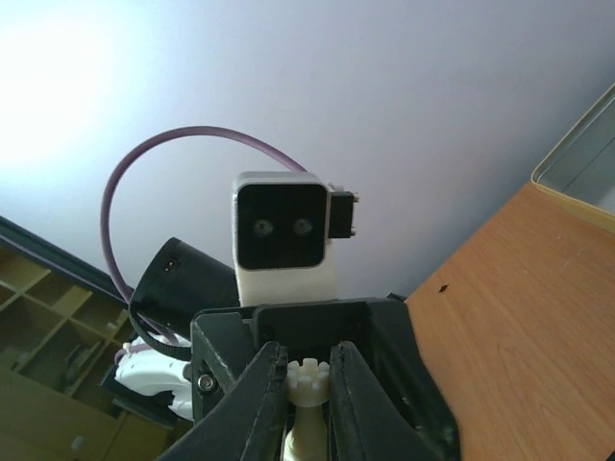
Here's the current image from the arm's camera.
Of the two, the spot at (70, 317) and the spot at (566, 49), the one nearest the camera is the spot at (566, 49).
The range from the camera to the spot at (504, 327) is 43.6 cm.
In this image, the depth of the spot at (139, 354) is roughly 42.2 cm.
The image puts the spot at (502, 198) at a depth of 61.0 cm.
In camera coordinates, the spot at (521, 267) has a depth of 46.6 cm.
